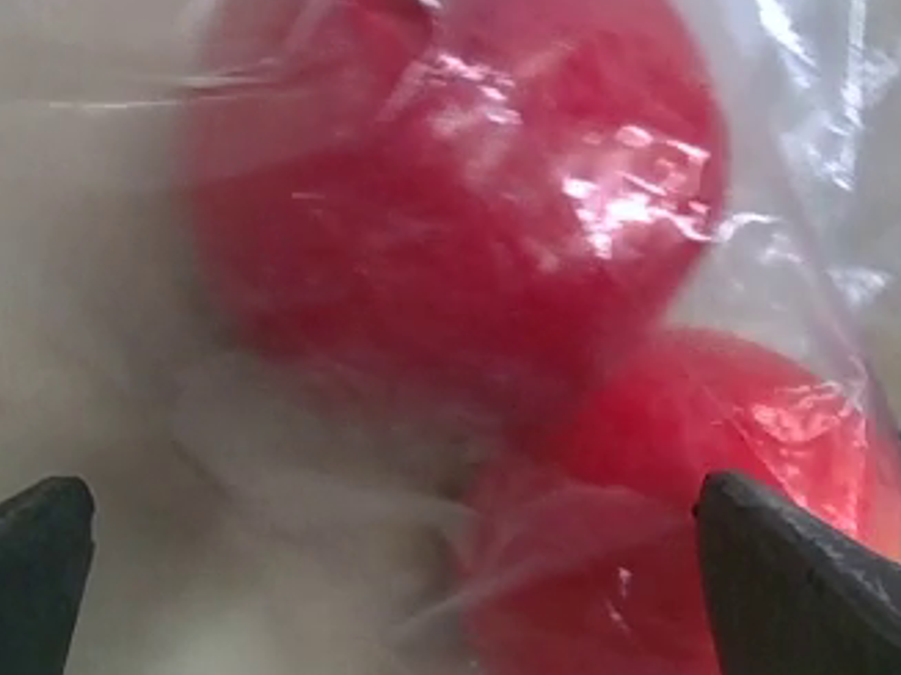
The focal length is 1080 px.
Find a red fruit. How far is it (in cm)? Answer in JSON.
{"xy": [456, 150], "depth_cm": 13.2}
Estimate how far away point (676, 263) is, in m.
0.15
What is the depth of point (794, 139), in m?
0.30
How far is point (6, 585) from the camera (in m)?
0.12
